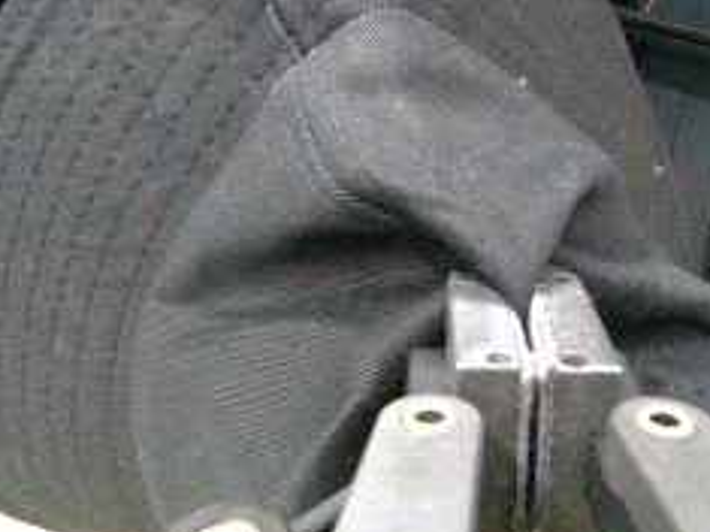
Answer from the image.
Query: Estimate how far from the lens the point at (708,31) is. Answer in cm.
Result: about 105.4 centimeters
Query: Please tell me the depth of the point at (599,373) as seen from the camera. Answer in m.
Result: about 0.074 meters
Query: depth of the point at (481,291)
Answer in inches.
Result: about 3.6 inches
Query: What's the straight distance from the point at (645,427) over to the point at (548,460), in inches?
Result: about 0.6 inches
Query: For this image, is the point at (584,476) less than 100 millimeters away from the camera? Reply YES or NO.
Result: YES
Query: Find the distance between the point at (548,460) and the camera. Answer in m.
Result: about 0.078 meters
